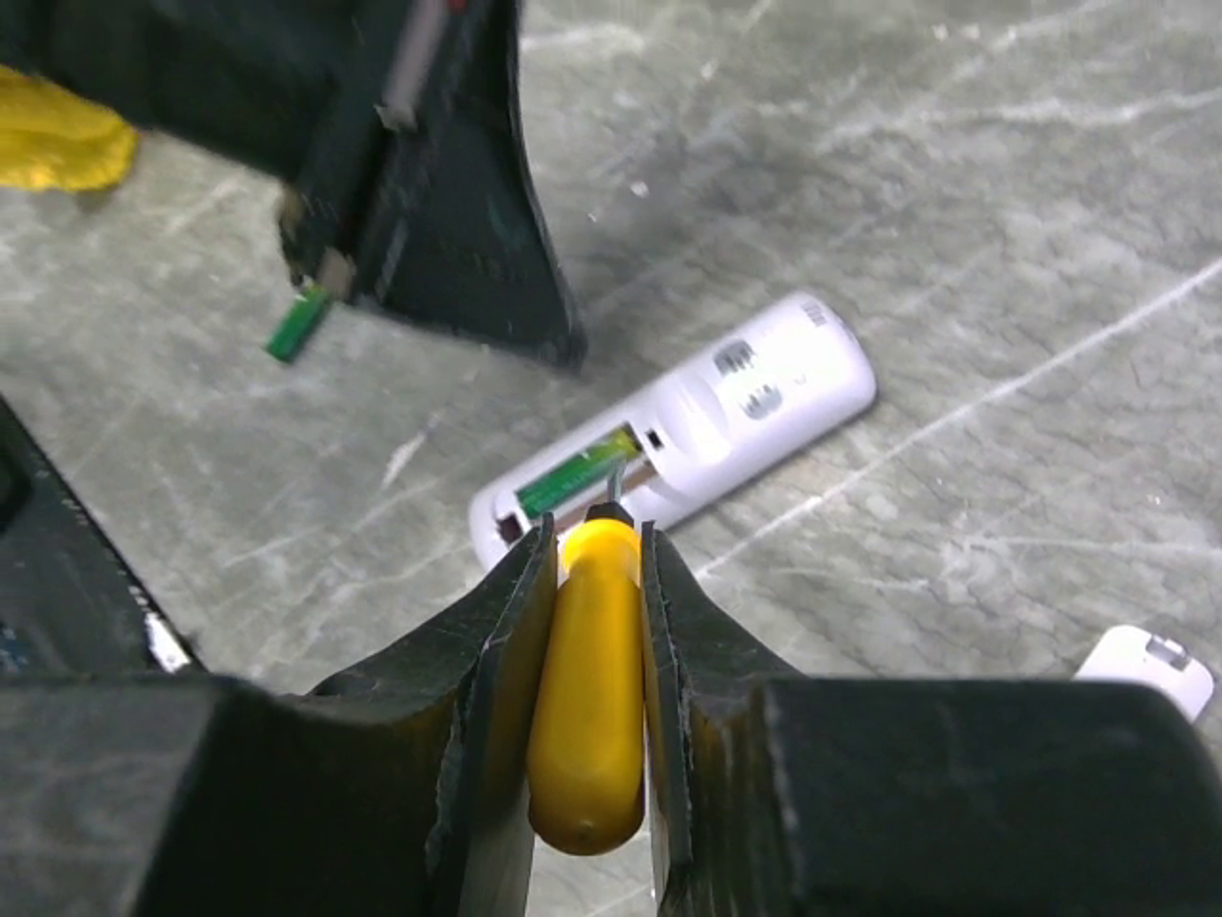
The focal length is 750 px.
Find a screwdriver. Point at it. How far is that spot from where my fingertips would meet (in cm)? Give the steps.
Where the fingertips would meet: at (597, 548), depth ≈ 14.9 cm
Screwdriver: at (587, 730), depth ≈ 4.2 cm
Ahead = object depth - fingertip depth = 4.2 - 14.9 = -10.7 cm
Right of the fingertips ≈ 0.3 cm
Down from the fingertips ≈ -0.3 cm
Straight-line distance = √(ahead² + right² + down²) = √((-10.7)² + 0.3² + (-0.3)²) = 10.7 cm
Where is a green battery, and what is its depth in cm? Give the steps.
Location: (592, 467)
Opposite edges: (522, 509), (636, 439)
Size in the image = √((636 - 522)² + (509 - 439)²) = 134 px
Physical size ≈ 4.5 cm
Depth = focal length × physical size / size in the image = 750 × 4.5 / 134 = 25.2 cm
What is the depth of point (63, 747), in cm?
3.2
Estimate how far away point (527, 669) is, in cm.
8.1
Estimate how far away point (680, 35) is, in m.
0.30
